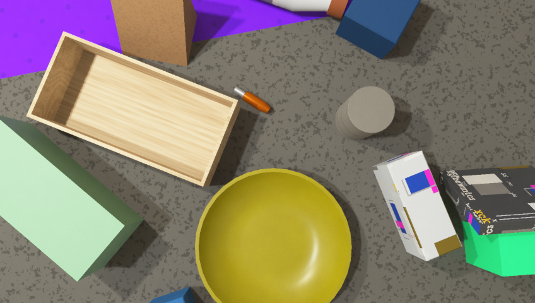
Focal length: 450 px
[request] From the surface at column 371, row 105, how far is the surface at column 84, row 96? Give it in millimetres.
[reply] Approx. 246 mm.
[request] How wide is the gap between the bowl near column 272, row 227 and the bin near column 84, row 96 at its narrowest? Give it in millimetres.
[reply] Approx. 10 mm.
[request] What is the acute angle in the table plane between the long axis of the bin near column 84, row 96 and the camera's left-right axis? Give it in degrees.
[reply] Approx. 22°.
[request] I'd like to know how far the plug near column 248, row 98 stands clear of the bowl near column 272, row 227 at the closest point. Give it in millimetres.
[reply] Approx. 53 mm.
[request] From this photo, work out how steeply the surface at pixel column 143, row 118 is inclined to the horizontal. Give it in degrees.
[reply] Approx. 0°.
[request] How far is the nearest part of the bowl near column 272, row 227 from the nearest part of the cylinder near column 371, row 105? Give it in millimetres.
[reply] Approx. 48 mm.
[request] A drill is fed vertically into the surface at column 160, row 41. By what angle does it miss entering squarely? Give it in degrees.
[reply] Approx. 60°.
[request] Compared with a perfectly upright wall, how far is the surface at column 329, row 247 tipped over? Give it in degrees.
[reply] Approx. 51°.
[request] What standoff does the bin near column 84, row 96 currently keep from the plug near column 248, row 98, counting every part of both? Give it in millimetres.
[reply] Approx. 7 mm.
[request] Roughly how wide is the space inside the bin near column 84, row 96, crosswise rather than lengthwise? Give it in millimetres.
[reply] Approx. 68 mm.
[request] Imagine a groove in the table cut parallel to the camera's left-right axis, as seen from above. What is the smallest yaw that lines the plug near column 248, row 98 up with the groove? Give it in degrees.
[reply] Approx. 32°.
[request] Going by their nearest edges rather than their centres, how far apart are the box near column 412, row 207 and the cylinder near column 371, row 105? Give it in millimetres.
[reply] Approx. 26 mm.
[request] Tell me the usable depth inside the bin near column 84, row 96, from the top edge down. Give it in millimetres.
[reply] Approx. 38 mm.
